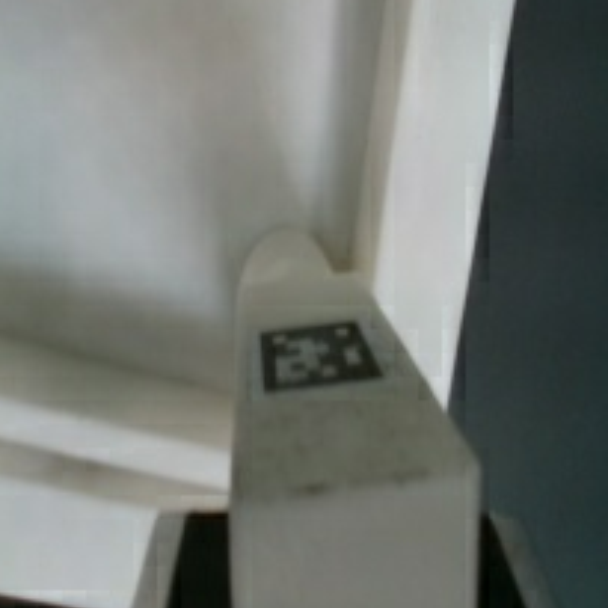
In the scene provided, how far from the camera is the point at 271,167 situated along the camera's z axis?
0.14 m

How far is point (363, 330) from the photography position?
90 mm

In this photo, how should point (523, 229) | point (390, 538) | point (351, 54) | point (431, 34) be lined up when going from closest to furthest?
point (390, 538)
point (431, 34)
point (351, 54)
point (523, 229)

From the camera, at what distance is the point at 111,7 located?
131 mm

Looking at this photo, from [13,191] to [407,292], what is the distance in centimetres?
11.3

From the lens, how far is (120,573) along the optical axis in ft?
0.42

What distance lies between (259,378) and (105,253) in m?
0.08

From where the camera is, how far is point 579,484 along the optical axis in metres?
0.18

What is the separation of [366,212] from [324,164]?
0.02m

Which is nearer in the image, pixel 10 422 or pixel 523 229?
pixel 10 422

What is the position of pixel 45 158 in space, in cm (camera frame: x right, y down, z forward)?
(-7.4, -2.3, 13.5)

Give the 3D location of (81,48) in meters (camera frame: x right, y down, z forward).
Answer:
(-0.062, -0.040, 0.132)

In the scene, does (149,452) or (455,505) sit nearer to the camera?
(455,505)

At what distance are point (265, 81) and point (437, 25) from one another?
5.0 cm

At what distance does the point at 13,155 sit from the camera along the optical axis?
0.13 metres

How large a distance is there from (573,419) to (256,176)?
12.9cm

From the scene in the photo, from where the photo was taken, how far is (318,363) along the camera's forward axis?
0.08 meters

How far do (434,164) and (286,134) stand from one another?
0.148 feet

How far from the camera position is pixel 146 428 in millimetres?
127

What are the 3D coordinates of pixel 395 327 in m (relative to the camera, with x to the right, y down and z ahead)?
(0.025, 0.004, 0.129)

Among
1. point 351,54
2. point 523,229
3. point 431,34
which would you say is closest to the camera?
point 431,34

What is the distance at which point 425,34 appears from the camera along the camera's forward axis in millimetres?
118

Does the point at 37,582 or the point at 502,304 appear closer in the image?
the point at 37,582
